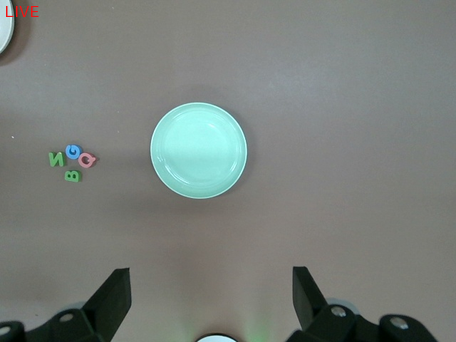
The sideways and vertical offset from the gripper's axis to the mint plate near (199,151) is 0.050 m left and 0.054 m up.
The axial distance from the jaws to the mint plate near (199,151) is 0.430 m.
